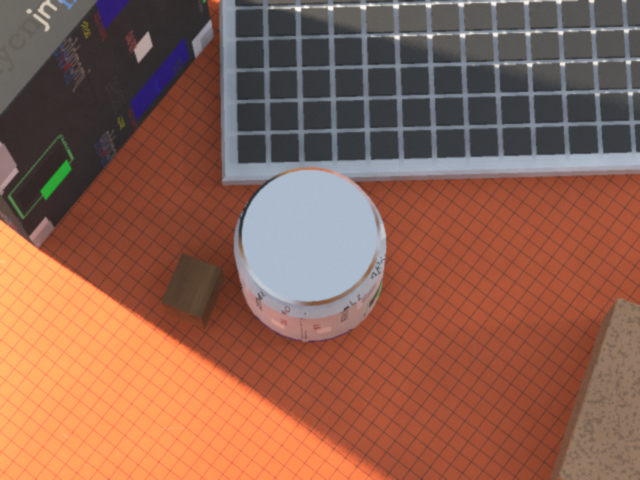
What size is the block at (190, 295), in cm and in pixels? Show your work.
Physical span ≈ 3.6 cm
Edge pixels: (181, 319), (205, 262)
Apparent span = √((205 − 181)² + (319 − 262)²) = 62 px
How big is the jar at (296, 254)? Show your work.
Physical span ≈ 8.0 cm
Edge pixels: (234, 254), (385, 254)
Apparent span = 385 − 234 = 151 px
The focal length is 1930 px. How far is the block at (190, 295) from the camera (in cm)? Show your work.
Depth = focal length × physical span ÷ apparent span = 1930 × 3.6 ÷ 62 = 112.1 cm
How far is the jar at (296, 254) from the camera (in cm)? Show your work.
Depth = focal length × physical span ÷ apparent span = 1930 × 8.0 ÷ 151 = 102.3 cm
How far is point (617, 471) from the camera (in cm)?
102.0
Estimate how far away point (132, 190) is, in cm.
111.8
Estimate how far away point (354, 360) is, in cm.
109.4
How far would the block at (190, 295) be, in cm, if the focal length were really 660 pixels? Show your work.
Depth = focal length × physical span ÷ apparent span = 660 × 3.6 ÷ 62 = 38.3 cm
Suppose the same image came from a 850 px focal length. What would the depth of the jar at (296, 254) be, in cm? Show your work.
Depth = focal length × physical span ÷ apparent span = 850 × 8.0 ÷ 151 = 45.0 cm
